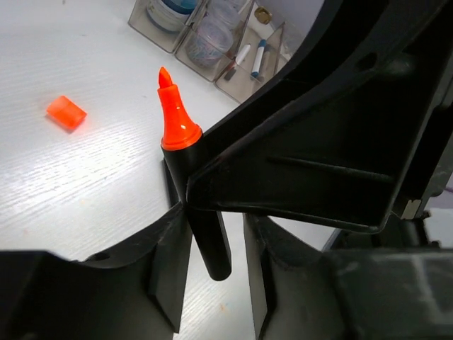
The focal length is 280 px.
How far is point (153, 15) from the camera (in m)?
0.41
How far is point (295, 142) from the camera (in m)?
0.10
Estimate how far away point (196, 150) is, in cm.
10.9
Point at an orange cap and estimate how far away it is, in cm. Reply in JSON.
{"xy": [61, 110], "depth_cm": 29.4}
